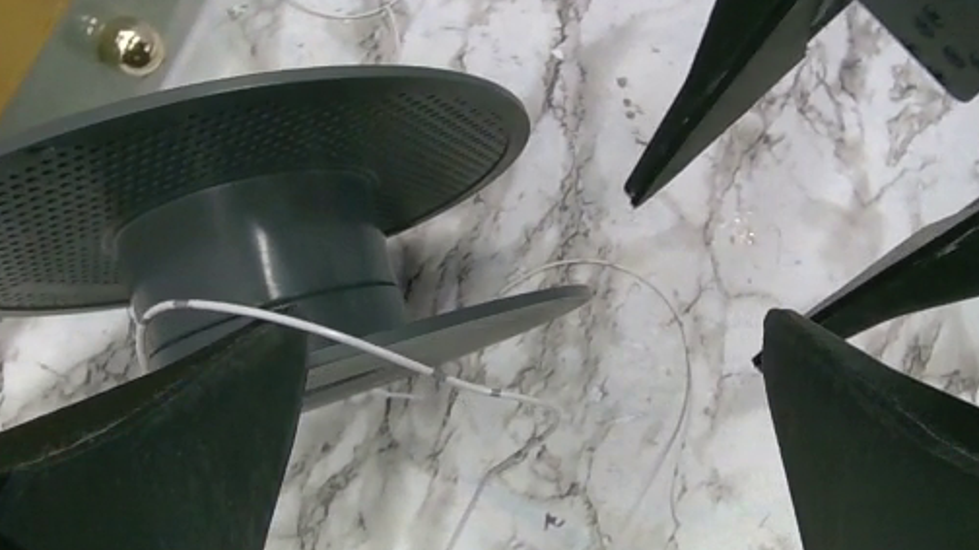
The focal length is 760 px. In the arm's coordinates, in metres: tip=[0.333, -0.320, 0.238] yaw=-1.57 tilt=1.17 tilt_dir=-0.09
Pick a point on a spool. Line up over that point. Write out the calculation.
Spool: pixel (253, 191)
Spot straight below the gripper: (453, 403)
Offset right in the picture: about -0.070 m
Offset up in the picture: about 0.048 m
Picture right, in the arm's axes = (cos(yaw), sin(yaw)) = (cos(-1.57), sin(-1.57)) = (0.001, -1.000)
Picture up, in the arm's axes = (-sin(yaw), cos(yaw)) = (1.000, 0.001)
Move = offset right * picture right + offset up * picture up = -0.070 * (0.001, -1.000) + 0.048 * (1.000, 0.001) = (0.048, 0.070) m
New position = tip + move = (0.333, -0.320) + (0.048, 0.070) = (0.381, -0.250) m
Distance to move = sqrt(0.048^2 + 0.070^2) = 0.085 m
Lined up before the move (within 0.02 m)? 0.085 >= 0.02, so no
